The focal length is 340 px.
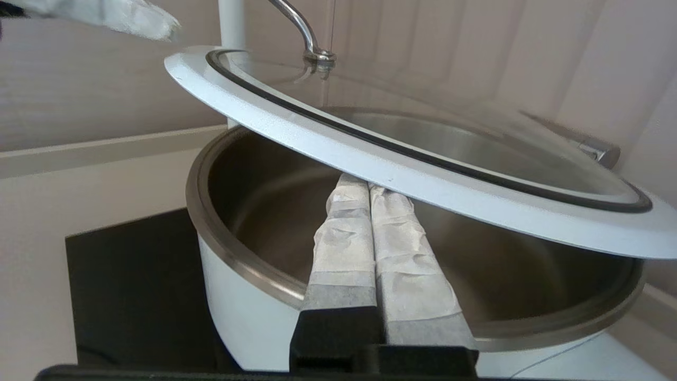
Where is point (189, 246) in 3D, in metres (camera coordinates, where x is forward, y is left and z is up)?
(0.338, 0.151, -0.054)

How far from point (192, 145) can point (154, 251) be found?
0.840 feet

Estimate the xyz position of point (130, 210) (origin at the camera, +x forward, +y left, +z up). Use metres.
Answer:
(0.381, 0.236, -0.022)

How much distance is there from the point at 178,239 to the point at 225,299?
0.178 metres

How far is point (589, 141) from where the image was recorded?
0.322 meters

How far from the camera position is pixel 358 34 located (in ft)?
2.024

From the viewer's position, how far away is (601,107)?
0.337m

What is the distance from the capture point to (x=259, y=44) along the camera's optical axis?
59.1 centimetres

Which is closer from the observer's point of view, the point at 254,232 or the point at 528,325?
the point at 528,325

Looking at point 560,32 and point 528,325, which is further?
point 560,32

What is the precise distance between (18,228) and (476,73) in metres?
0.545

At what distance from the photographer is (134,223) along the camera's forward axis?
0.363 m

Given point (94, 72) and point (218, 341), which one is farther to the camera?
point (94, 72)

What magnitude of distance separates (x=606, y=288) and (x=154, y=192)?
0.444m

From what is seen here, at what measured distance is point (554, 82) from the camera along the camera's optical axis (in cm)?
36.9

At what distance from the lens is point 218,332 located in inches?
9.42

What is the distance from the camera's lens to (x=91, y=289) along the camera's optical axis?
0.282 m
